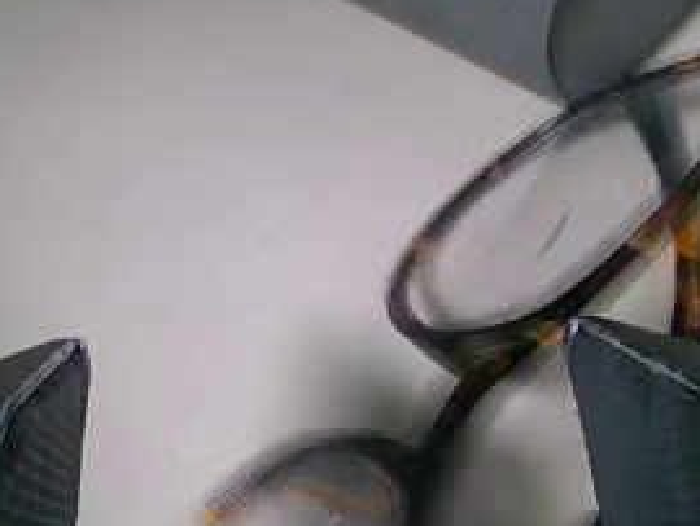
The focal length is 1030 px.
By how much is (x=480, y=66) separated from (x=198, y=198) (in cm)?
5.0

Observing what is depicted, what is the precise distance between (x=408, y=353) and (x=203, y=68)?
78mm

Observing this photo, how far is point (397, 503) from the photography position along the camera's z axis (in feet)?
0.424

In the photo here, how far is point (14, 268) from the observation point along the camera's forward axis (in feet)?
0.576

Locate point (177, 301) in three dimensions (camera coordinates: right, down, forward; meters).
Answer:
(-0.027, 0.006, 0.160)

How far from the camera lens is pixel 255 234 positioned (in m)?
0.163

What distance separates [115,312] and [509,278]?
63mm

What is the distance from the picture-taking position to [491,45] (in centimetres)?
16.0

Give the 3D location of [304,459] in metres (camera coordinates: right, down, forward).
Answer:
(-0.006, 0.027, 0.138)

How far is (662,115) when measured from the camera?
0.487 ft

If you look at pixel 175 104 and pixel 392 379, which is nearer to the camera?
pixel 392 379

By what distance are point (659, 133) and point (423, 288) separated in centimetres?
3.9

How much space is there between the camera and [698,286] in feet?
0.432

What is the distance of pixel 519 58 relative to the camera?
155 millimetres

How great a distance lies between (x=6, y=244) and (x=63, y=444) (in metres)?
0.101

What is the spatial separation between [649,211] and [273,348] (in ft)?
0.179

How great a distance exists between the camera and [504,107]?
16.1cm

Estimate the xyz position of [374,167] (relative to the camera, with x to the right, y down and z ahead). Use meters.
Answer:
(0.004, -0.015, 0.163)

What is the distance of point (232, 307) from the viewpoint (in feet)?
0.512
